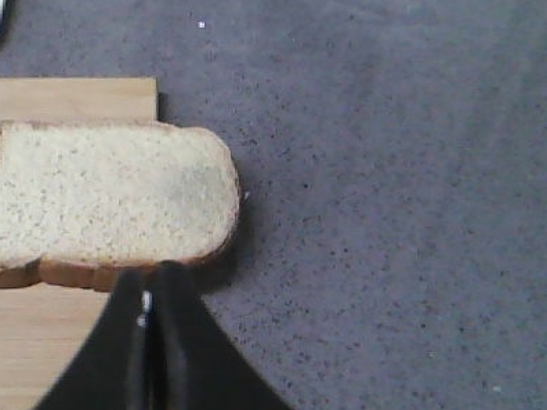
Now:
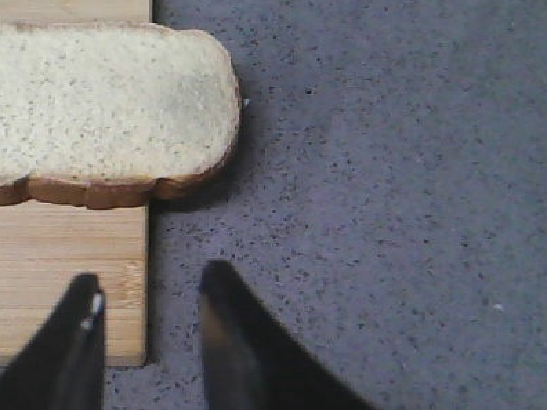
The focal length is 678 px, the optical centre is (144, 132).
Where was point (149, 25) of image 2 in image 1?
[154, 123]
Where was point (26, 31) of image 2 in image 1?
[41, 128]
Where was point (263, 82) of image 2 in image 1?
[262, 176]
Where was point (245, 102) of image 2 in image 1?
[245, 194]
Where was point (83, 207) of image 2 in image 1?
[91, 290]
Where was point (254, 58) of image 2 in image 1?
[254, 155]
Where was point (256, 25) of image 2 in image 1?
[254, 126]
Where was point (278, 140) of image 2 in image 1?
[277, 230]
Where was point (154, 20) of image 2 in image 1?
[159, 120]
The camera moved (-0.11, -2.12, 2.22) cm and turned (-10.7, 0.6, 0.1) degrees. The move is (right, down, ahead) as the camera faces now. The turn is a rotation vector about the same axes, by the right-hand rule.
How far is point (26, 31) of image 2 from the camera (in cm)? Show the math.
Match in image 1: (41, 128)
Lens distortion: small
With the camera's turn undone = (41, 128) rotated by (10.7, -0.6, -0.1) degrees = (32, 0)
Disparity in y = 0 - 31 = -31 px
Pixels from centre = 0 - 132 = -132 px
Depth = (focal length * move down - pixels from centre * move ahead) / disparity = (678 * (-2.12) - (-132) * 2.22) / (-31) = (-1437.36 - (-293.04)) / (-31) = -1144.32 / (-31) = 36.9 cm
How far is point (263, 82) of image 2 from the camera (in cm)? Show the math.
Match in image 1: (262, 176)
Lens distortion: small
With the camera's turn undone = (262, 176) rotated by (10.7, -0.6, -0.1) degrees = (255, 49)
Disparity in y = 49 - 82 = -33 px
Pixels from centre = 49 - 132 = -83 px
Depth = (focal length * move down - pixels from centre * move ahead) / disparity = (678 * (-2.12) - (-83) * 2.22) / (-33) = (-1437.36 - (-184.26)) / (-33) = -1253.1 / (-33) = 38.0 cm
